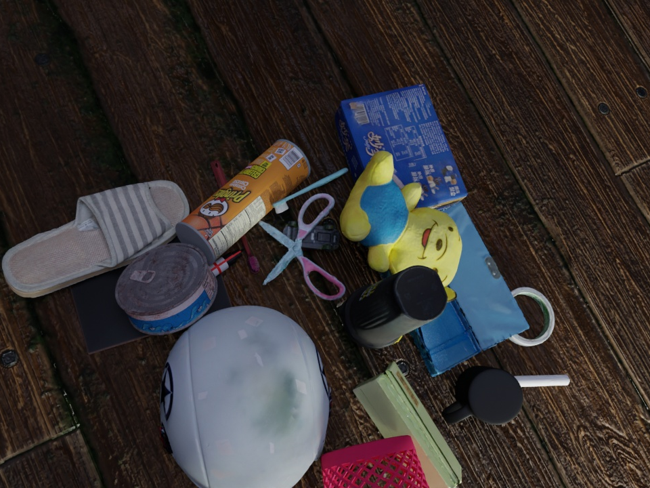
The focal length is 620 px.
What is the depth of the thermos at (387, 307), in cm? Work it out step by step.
Edge pixels: (346, 329), (444, 287)
Physical size across the view ≈ 14.7 cm
Size in pixels = √((444 - 346)² + (329 - 287)²) = 107 px
Distance from the camera = focal length · physical size / size in pixels = 620 · 14.7 / 107 = 85.2 cm
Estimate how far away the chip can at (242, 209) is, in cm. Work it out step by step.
Edge pixels: (192, 244), (300, 149)
Physical size across the view ≈ 21.3 cm
Size in pixels = √((300 - 192)² + (244 - 149)²) = 144 px
Distance from the camera = focal length · physical size / size in pixels = 620 · 21.3 / 144 = 91.7 cm
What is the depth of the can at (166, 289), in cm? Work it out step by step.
Edge pixels: (128, 318), (209, 265)
Physical size across the view ≈ 13.2 cm
Size in pixels = √((209 - 128)² + (318 - 265)²) = 97 px
Distance from the camera = focal length · physical size / size in pixels = 620 · 13.2 / 97 = 84.4 cm
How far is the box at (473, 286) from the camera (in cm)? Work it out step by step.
Edge pixels: (441, 207), (508, 339)
Physical size across the view ≈ 23.3 cm
Size in pixels = √((508 - 441)² + (339 - 207)²) = 148 px
Distance from the camera = focal length · physical size / size in pixels = 620 · 23.3 / 148 = 97.6 cm
